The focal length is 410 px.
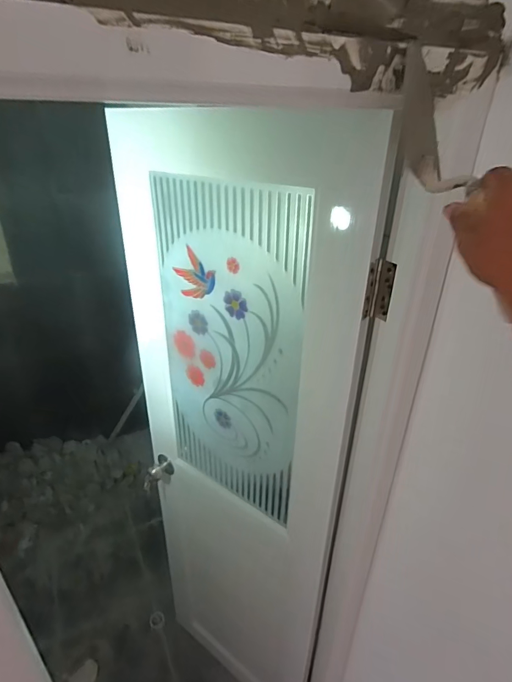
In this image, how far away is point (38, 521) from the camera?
6.890 feet

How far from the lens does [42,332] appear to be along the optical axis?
2.318 meters

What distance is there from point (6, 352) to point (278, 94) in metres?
2.351

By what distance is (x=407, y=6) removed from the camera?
0.402 meters

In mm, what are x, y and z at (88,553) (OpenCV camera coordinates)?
(-824, 1048, 1955)

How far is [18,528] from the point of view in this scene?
204.6cm

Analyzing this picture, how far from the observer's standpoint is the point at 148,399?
3.822ft

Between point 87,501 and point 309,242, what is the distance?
2063 mm

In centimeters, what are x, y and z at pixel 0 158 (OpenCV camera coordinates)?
(-109.9, -78.3, 178.7)

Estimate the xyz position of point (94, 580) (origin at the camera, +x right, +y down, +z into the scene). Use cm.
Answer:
(-75.0, 111.5, 184.1)

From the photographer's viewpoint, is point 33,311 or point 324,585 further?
point 33,311

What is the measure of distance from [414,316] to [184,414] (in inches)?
27.66

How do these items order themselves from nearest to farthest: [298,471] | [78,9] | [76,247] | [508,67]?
[78,9] → [508,67] → [298,471] → [76,247]

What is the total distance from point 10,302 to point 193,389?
163.1 cm

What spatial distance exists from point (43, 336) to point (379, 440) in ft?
7.096

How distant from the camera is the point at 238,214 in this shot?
0.752m

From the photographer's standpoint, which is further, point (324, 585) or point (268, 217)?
point (324, 585)

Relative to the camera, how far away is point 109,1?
299 millimetres

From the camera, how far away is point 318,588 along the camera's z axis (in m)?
1.007

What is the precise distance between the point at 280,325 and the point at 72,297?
1882 millimetres

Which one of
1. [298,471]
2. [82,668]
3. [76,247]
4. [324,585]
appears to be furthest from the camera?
[76,247]

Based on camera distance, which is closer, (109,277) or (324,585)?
(324,585)

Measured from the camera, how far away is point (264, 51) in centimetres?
36.1
